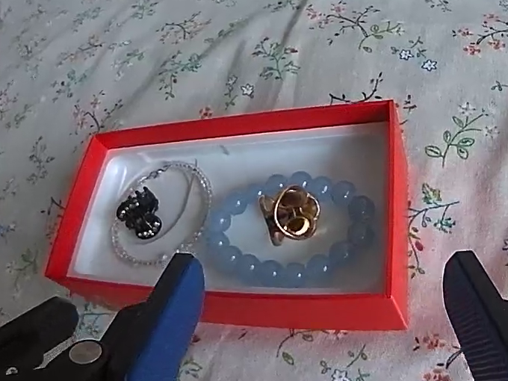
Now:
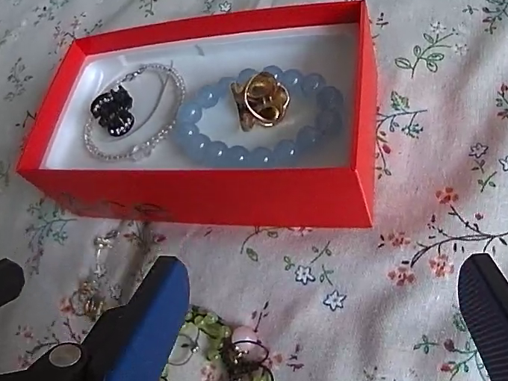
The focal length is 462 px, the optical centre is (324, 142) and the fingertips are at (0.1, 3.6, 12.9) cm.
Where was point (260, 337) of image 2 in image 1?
out of view
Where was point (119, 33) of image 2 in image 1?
[141, 130]
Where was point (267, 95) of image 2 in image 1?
[297, 206]
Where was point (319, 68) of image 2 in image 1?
[348, 173]
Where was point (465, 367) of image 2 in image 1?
out of view
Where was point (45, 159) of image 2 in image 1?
[74, 261]
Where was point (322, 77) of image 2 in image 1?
[352, 184]
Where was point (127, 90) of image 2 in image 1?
[152, 191]
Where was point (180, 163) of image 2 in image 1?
[211, 275]
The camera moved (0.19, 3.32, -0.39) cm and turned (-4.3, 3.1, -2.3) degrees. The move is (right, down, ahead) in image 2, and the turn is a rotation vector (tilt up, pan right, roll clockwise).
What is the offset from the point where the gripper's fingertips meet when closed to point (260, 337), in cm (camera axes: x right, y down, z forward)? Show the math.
Match in image 1: out of view, so can't triangulate
Depth ≈ 19.4 cm
Right of the camera ≈ -2.9 cm
Down from the camera ≈ 8.8 cm
From the fingertips = (right, down, depth) - fingertips = (-2.9, 8.8, 19.4) - (0.1, 3.6, 12.9) = (-3.0, 5.2, 6.5) cm
Would the fingertips close on that exact spot? no
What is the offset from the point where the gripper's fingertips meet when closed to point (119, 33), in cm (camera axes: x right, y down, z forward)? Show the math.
Match in image 1: (141, 130)
Lens distortion: too large to triangulate
Depth ≈ 24.0 cm
Right of the camera ≈ -11.7 cm
Down from the camera ≈ -6.2 cm
From the fingertips = (right, down, depth) - fingertips = (-11.7, -6.2, 24.0) - (0.1, 3.6, 12.9) = (-11.8, -9.8, 11.1) cm
Would the fingertips close on that exact spot? no
